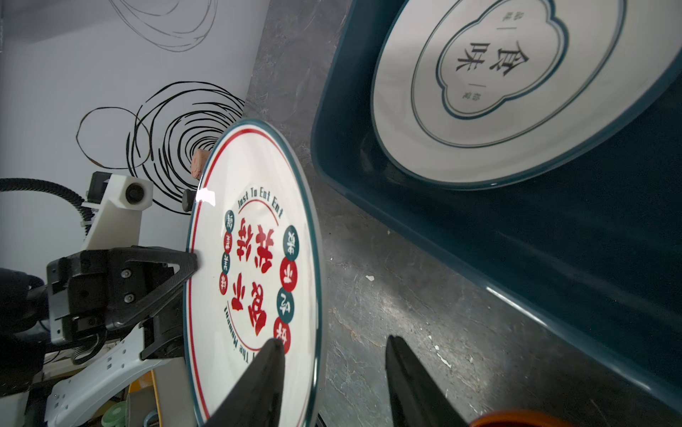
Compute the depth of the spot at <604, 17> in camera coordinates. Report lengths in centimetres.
About 13.7 centimetres.

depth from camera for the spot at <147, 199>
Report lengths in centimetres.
About 25.1 centimetres.

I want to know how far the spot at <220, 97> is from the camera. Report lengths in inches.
About 23.1 inches.

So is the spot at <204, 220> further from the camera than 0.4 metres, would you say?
No.

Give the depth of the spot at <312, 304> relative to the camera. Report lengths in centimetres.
About 9.2 centimetres.

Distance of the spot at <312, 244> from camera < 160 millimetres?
Yes.

